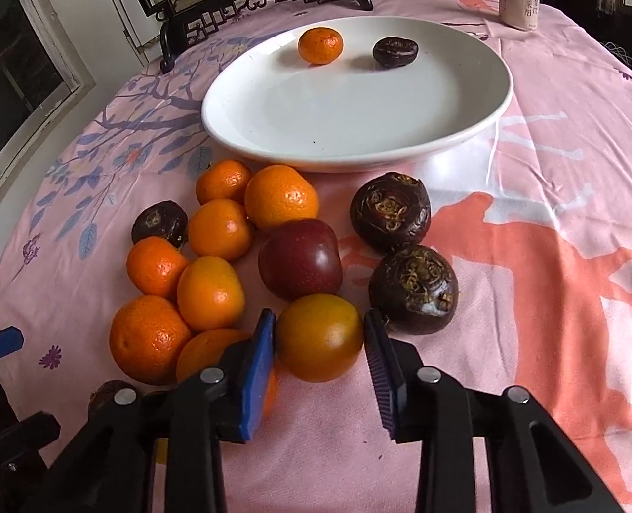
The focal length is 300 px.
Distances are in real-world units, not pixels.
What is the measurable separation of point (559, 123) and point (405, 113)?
0.432 feet

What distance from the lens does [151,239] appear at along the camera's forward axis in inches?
5.83

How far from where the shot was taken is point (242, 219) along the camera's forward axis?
0.508 feet

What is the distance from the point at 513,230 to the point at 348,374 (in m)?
0.113

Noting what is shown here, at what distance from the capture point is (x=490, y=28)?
269 mm

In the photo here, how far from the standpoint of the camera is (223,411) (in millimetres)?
71

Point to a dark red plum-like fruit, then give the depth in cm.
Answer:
(300, 259), 12.5 cm

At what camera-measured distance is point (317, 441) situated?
0.112m

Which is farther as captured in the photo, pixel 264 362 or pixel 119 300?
pixel 119 300

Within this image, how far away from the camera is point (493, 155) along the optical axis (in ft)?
0.540

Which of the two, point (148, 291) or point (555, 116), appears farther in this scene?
point (555, 116)

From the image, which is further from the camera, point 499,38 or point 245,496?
point 499,38

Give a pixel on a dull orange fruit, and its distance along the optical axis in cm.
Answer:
[319, 337], 10.6 cm

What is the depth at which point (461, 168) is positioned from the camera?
0.165 m

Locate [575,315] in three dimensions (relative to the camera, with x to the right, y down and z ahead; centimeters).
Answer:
(12.5, 3.1, 10.4)

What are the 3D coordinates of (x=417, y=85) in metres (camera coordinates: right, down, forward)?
(0.084, -0.140, 0.211)

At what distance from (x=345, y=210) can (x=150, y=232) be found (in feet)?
0.406

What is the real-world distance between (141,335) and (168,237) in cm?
7.6

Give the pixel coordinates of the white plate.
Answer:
(450, 127)

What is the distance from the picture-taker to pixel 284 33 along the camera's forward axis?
0.266 m
